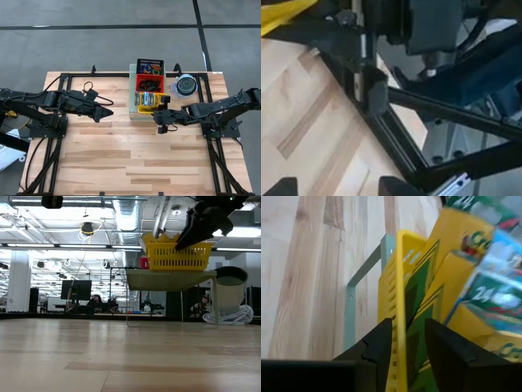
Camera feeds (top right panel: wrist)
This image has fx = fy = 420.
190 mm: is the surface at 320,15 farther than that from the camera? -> Yes
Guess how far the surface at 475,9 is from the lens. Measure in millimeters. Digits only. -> 336
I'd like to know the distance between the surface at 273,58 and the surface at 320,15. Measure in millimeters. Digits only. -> 288
